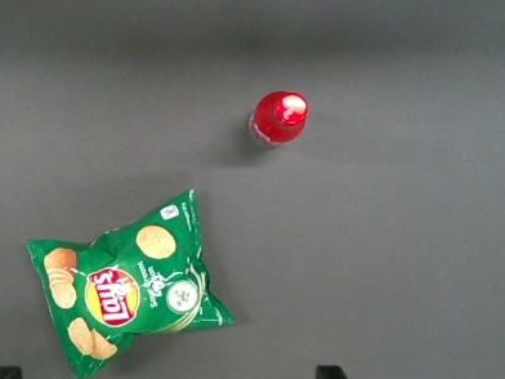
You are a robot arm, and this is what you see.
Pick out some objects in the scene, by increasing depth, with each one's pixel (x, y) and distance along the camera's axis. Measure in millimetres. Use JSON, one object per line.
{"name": "red bottle", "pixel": [280, 117], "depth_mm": 462}
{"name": "green chip bag", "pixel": [150, 275], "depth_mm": 525}

